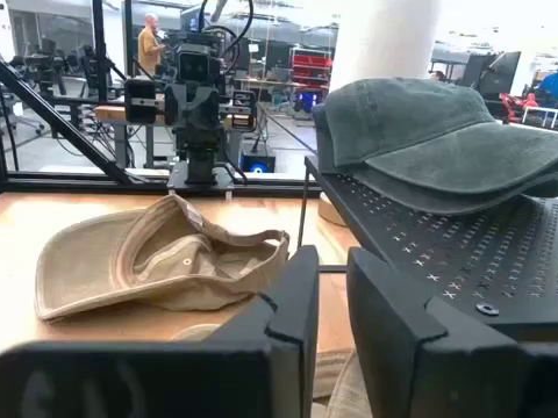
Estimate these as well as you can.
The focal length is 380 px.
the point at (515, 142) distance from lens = 237 millimeters
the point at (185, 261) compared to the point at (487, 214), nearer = the point at (487, 214)
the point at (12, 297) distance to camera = 378 millimeters
